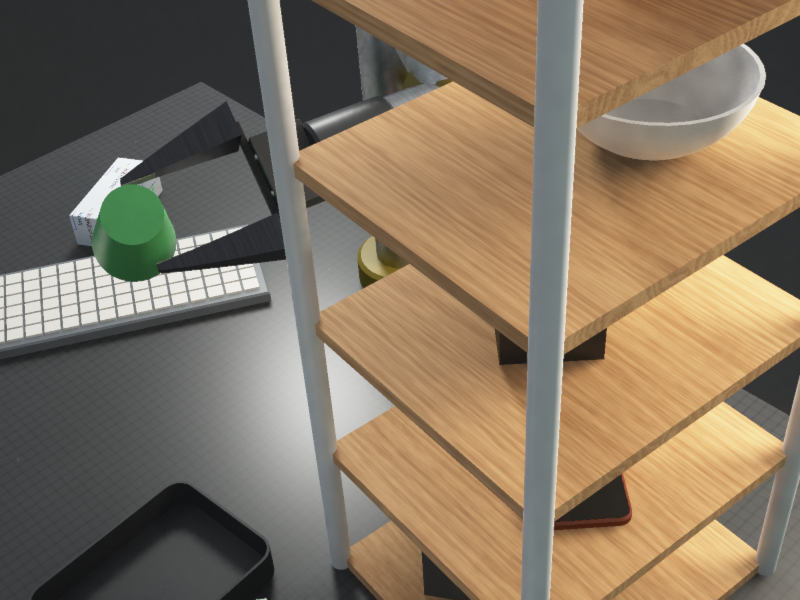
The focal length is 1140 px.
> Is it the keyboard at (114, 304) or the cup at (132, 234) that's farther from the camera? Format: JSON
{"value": "keyboard"}
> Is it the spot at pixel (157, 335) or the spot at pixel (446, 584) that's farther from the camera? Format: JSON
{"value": "spot at pixel (157, 335)"}
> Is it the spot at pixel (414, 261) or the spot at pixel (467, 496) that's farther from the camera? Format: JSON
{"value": "spot at pixel (467, 496)"}
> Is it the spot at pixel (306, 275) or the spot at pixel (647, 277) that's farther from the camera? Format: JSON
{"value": "spot at pixel (306, 275)"}
